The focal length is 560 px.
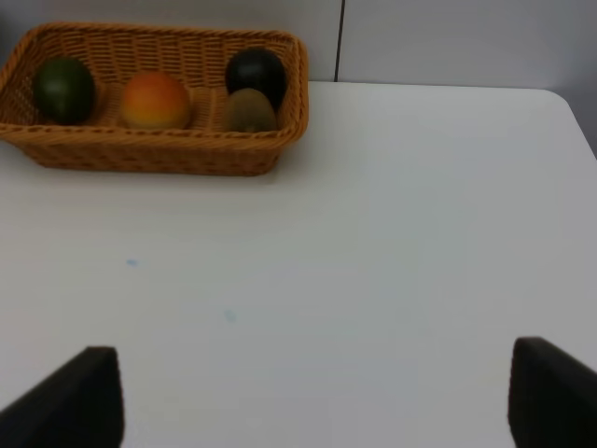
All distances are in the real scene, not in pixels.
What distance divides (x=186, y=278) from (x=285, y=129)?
0.465 ft

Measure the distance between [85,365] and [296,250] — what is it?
346 mm

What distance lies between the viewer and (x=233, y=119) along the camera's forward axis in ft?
1.588

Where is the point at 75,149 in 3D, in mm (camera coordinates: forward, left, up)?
(472, 185, 65)

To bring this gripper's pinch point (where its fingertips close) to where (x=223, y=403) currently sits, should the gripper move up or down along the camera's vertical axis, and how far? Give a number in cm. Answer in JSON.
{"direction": "down", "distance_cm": 8.3}

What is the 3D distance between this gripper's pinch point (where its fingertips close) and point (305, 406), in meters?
0.259

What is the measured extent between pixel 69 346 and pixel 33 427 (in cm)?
32.4

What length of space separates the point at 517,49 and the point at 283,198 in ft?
0.971

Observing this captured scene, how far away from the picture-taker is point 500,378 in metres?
0.381

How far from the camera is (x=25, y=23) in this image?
0.575 meters

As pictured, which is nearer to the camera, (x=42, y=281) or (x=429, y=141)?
(x=42, y=281)

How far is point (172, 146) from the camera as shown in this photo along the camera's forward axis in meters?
0.442

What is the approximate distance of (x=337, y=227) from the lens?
1.547 feet

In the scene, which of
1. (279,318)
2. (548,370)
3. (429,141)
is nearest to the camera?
(548,370)

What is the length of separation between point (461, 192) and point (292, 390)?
24.3 centimetres

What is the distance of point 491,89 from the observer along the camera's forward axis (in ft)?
2.015

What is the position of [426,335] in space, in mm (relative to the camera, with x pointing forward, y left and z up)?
(402, -93, -77)

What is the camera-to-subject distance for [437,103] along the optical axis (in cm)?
59.5

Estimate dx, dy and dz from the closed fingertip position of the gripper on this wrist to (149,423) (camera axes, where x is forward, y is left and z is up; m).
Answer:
(0.235, 0.097, -0.092)

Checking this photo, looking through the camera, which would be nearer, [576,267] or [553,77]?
[576,267]

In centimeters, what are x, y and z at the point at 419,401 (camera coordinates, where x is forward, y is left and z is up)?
(36.8, -8.0, -11.3)

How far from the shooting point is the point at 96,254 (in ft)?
1.464

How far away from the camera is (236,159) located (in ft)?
1.556

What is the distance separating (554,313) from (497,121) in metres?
0.233

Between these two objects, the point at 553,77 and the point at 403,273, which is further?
the point at 553,77

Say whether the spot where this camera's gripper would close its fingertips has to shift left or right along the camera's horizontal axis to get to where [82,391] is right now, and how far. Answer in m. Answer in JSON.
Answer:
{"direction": "left", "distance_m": 0.045}

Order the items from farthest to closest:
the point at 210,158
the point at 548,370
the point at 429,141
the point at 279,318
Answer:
the point at 429,141 → the point at 210,158 → the point at 279,318 → the point at 548,370
